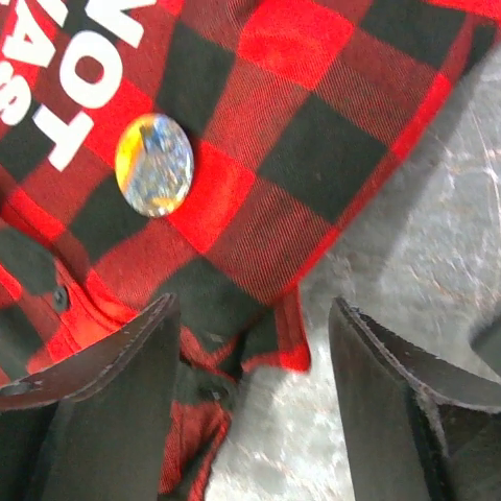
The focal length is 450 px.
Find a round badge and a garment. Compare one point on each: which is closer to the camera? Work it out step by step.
Round badge: pixel (154, 156), depth ~ 19.6 cm
Garment: pixel (302, 86), depth ~ 17.1 cm
Compare the depths: 17.1 < 19.6
Closer: garment
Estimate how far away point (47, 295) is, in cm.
21.3
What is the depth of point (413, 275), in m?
0.203
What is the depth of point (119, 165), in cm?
20.6
